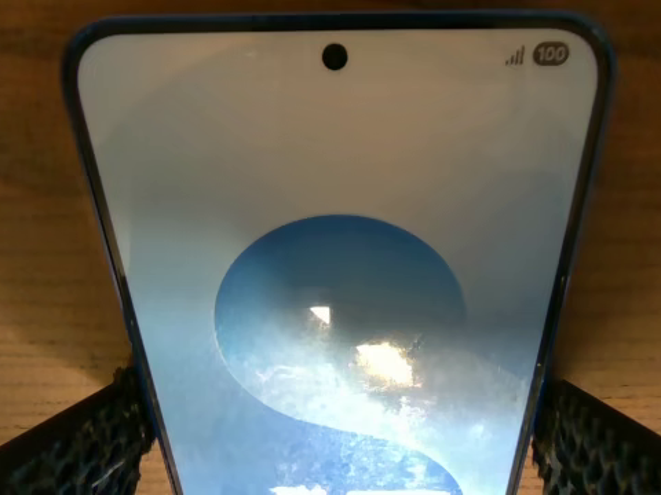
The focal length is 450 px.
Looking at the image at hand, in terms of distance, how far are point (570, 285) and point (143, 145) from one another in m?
0.08

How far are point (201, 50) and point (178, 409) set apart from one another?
66mm

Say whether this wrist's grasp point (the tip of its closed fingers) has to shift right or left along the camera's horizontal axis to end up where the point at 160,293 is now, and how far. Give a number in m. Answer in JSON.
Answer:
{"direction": "left", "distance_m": 0.031}

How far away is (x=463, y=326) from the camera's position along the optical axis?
0.08 m

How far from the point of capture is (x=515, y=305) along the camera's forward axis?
7.7 centimetres

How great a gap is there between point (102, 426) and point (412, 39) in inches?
3.25

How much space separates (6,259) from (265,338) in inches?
1.95

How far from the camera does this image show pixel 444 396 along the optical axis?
0.09m

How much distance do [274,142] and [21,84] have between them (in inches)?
1.58

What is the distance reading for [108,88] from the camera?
64 millimetres

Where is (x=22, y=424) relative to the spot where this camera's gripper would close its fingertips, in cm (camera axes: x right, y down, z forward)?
(-7.0, 0.6, 0.5)

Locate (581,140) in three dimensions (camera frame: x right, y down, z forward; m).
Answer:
(0.038, -0.016, 0.065)

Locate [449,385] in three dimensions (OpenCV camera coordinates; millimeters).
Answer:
(23, 26, 85)

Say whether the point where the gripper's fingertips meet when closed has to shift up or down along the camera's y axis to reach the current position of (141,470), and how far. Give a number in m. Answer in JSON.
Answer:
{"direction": "down", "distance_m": 0.019}

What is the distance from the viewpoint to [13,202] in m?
0.08

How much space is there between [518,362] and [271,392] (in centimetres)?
4.7

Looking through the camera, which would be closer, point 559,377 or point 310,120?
point 310,120

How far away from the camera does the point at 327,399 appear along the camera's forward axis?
0.284ft

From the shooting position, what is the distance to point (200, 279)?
0.08 metres

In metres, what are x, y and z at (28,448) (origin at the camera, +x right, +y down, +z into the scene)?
(-0.043, 0.029, 0.065)

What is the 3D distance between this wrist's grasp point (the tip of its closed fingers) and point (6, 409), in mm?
73

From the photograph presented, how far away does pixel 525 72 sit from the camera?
0.200 feet

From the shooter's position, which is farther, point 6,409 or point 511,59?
point 6,409

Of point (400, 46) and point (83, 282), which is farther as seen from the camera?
point (83, 282)

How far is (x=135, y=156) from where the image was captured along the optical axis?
0.07 metres
